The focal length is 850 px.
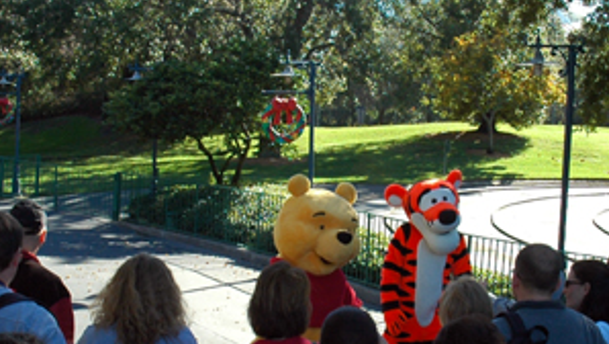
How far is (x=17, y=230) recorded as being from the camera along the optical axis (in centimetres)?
423

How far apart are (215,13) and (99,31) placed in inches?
174

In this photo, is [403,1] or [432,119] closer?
[403,1]

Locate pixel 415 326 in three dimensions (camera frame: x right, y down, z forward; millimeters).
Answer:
(917, 1272, 6854)

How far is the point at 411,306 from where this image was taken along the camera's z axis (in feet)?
22.8

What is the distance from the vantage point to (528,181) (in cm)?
3494

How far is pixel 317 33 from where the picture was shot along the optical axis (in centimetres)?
3854

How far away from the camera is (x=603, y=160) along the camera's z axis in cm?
4314

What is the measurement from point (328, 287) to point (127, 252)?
11253mm

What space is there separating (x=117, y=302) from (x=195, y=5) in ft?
97.8

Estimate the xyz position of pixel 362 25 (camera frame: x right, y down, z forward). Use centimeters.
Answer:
(258, -633, 3734)

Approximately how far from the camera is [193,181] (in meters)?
31.7

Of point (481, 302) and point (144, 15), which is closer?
point (481, 302)

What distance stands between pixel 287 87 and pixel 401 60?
74.6 ft

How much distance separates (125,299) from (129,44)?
2973 cm

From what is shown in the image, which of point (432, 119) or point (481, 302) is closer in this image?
point (481, 302)

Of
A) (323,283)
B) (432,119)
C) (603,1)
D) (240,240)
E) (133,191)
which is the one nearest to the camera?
(323,283)

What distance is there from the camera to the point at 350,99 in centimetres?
6659

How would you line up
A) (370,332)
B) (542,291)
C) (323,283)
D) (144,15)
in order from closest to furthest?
(370,332) → (542,291) → (323,283) → (144,15)

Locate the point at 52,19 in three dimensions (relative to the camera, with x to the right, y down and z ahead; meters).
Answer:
(-10.73, -6.46, 38.34)

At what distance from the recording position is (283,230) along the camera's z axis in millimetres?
7125

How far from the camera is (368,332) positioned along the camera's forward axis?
3.24m

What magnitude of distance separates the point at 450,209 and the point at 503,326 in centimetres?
309
